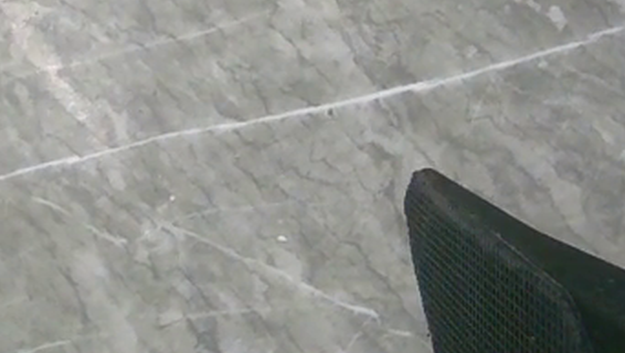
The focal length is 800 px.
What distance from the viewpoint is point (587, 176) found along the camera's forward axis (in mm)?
317

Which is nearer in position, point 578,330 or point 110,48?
point 578,330

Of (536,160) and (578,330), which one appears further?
(536,160)

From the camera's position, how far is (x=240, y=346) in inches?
13.10

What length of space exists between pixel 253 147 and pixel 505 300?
0.742ft

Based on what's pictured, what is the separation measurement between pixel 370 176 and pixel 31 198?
14.5cm

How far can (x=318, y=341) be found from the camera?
33.0cm

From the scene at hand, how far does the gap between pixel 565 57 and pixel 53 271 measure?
22.6 centimetres

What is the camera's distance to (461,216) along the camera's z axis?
12.3 centimetres

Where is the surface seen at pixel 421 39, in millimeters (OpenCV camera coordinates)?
(42, -54, 318)

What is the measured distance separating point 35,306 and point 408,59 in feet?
0.62

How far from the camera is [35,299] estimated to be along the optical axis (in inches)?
13.35

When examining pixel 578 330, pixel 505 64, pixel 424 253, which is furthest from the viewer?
pixel 505 64

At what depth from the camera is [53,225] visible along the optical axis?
0.34m

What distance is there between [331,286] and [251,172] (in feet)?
0.18

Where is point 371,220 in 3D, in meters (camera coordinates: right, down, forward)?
(0.022, 0.017, 0.325)

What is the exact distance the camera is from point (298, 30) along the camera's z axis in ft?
1.05

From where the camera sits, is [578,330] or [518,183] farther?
[518,183]

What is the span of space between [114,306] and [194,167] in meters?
0.07

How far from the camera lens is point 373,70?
320 mm

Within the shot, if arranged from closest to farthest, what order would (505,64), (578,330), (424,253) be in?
(578,330)
(424,253)
(505,64)

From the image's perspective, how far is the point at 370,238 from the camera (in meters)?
0.33

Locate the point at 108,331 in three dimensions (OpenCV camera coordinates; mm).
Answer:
(-87, 66, 337)
